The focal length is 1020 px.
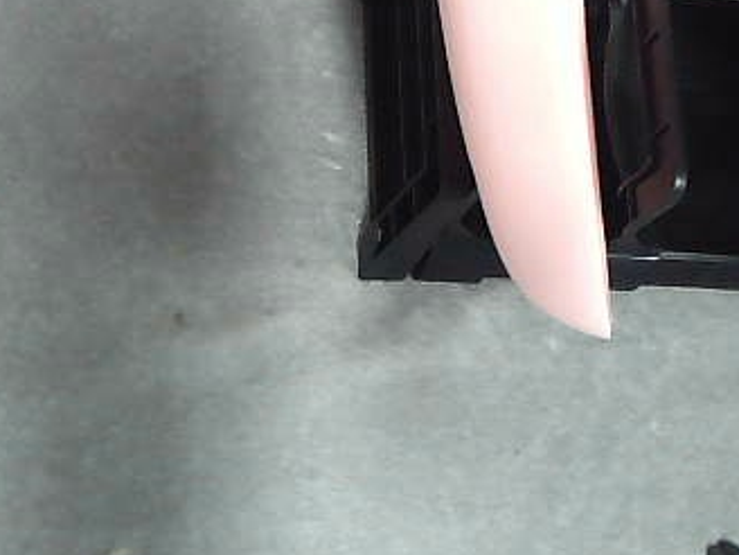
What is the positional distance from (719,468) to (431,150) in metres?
0.170

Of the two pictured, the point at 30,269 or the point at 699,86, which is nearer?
the point at 30,269

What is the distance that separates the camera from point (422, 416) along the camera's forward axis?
1.090ft

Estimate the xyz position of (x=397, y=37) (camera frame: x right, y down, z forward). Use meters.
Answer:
(0.009, -0.074, 0.322)

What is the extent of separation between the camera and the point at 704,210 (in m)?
0.372

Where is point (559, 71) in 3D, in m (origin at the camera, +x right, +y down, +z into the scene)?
(0.037, -0.040, 0.197)

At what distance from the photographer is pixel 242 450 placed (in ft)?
1.026

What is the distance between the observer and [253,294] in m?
0.329

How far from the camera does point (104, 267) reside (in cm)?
31.8

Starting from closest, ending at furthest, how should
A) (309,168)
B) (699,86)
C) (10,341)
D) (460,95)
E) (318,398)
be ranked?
(460,95), (10,341), (318,398), (309,168), (699,86)

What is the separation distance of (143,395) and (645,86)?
0.178 meters

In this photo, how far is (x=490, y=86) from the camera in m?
0.206

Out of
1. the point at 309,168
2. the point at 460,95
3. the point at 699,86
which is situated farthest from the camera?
the point at 699,86

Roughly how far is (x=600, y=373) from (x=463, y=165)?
12.2 cm

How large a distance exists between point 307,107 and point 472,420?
120mm

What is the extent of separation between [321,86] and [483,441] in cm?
13.3

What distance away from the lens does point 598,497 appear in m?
0.341

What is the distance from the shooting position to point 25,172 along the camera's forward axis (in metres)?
0.320

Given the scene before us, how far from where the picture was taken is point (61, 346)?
0.307 m

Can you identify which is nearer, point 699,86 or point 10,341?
point 10,341

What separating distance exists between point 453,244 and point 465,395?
0.053 meters

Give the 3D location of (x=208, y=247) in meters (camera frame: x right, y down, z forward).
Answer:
(-0.051, -0.010, 0.329)
